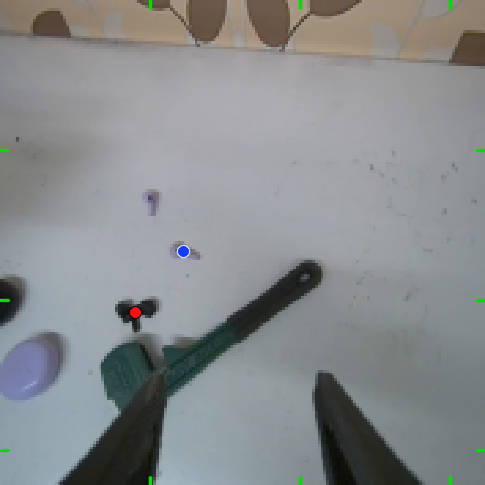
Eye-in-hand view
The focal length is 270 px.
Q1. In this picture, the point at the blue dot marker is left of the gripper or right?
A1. left

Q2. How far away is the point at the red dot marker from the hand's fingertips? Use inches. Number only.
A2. 8.0

